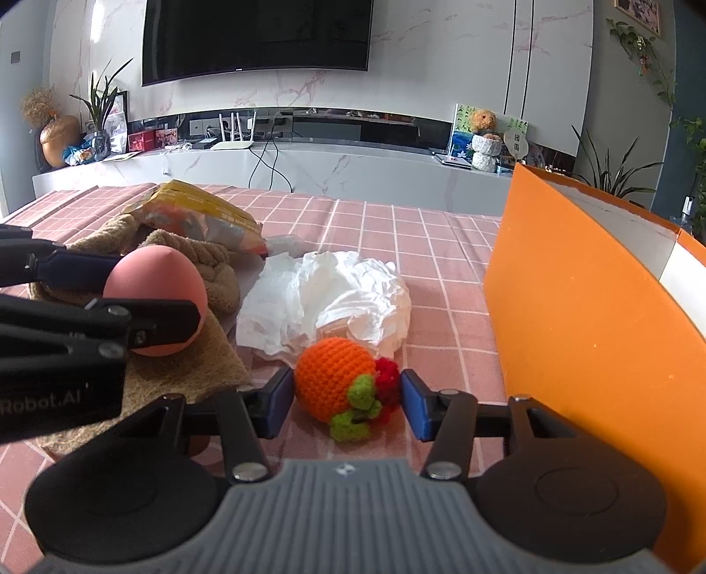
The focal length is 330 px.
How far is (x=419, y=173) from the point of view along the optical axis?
52.53 inches

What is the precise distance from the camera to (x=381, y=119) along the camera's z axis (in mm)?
1446

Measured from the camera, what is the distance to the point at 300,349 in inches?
7.27

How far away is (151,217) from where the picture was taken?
0.219 metres

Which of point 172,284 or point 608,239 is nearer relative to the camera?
point 608,239

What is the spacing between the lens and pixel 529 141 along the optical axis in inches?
54.13

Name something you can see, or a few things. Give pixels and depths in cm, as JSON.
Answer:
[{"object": "crochet orange", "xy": [335, 384], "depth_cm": 13.1}, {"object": "orange box", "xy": [587, 300], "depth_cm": 11.2}]

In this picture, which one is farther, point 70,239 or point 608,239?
point 70,239

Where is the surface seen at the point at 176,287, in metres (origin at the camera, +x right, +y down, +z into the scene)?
(-0.071, -0.005, 0.125)

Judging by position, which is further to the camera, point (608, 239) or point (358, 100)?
point (358, 100)

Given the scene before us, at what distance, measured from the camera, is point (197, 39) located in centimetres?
113.9

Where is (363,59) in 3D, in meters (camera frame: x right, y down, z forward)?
(0.070, -1.061, 1.192)

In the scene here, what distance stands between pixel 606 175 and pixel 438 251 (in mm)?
1789

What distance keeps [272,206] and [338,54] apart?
4.064 ft

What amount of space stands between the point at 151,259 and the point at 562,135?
1.913 meters

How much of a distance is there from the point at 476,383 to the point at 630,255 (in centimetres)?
12.5

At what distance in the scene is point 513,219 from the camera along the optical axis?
0.217 m

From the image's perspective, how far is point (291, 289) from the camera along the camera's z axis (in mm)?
209
